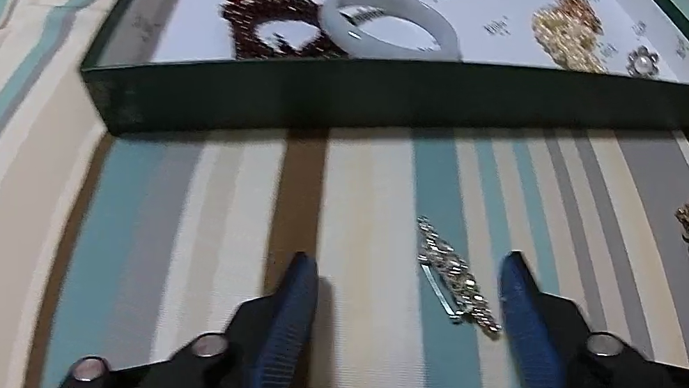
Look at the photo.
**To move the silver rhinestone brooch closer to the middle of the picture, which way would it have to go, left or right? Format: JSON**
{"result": "left"}

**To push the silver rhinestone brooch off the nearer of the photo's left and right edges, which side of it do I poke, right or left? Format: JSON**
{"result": "left"}

